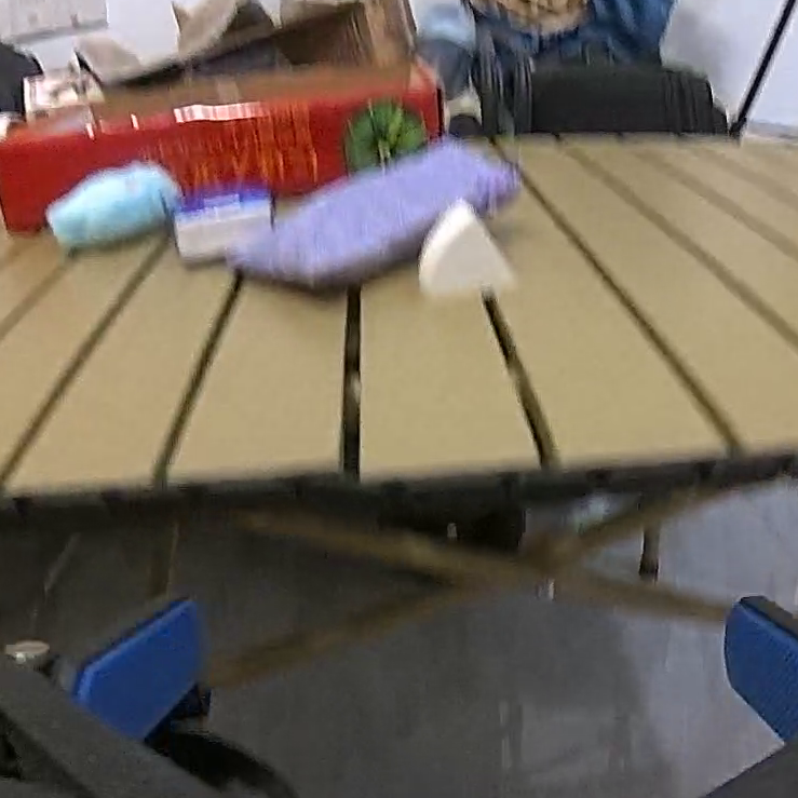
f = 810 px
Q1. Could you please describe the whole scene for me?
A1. A tan slatted table stands on a grey floor, holding a long red box, a soft-looking light blue item, a small blue and white item, a purple item and a white wedge-shaped piece. Behind it are some cluttered items, including what looks like an open cardboard box, and a black object. Two blue gripper pads are visible near the bottom corners, and the picture is somewhat blurry.

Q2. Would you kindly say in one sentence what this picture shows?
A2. It shows a slightly blurry view from a gripper with blue pads, facing a tan slatted table with several colourful items on it.

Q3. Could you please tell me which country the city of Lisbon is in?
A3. Portugal

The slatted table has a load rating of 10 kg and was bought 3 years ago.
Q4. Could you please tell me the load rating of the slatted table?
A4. 10 kg

Q5. Before I pick it up, is the white wedge at 461,267 wider than 7 cm? Yes or no?
A5. No.

